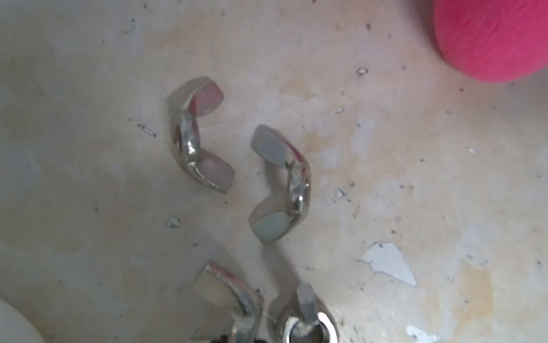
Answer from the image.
depth to the surface at (538, 338):
5 in
the surface at (35, 223) distance to camera:
4 in
the surface at (35, 123) depth:
4 in
the surface at (364, 118) distance to camera:
4 in
sensor-to-surface at (528, 308) distance:
5 in
